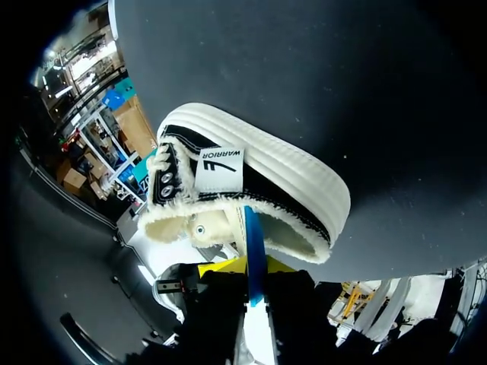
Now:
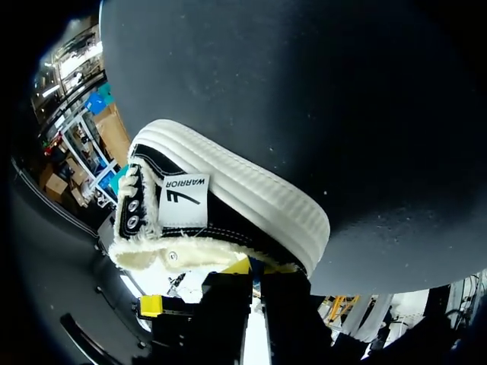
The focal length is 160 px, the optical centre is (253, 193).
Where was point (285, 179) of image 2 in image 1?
[311, 154]
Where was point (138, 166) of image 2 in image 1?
[169, 145]
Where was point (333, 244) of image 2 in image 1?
[353, 219]
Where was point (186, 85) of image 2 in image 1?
[217, 71]
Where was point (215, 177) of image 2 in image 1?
[249, 150]
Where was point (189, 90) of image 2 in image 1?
[221, 75]
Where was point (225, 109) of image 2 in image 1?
[256, 92]
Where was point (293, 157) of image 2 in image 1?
[318, 133]
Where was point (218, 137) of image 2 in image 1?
[249, 117]
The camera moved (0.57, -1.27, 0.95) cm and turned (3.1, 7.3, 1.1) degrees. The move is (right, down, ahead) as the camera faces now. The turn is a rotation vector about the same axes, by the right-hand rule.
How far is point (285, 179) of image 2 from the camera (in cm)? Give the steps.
Same point in image 1: (311, 154)
Lens distortion: small
Without the rotation = (311, 154) rotated by (-3.1, -7.3, -1.1) degrees = (288, 163)
Shift in y = 163 - 179 = -16 px
Pixels from centre = 163 - 193 = -30 px
Depth = (focal length * move down - pixels from centre * move ahead) / shift = (160 * (-1.27) - (-30) * 0.95) / (-16) = (-203.2 - (-28.5)) / (-16) = -174.7 / (-16) = 10.9 cm
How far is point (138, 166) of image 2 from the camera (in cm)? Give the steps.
Same point in image 1: (169, 145)
Lens distortion: too large to triangulate
Estimated depth ~ 12.7 cm
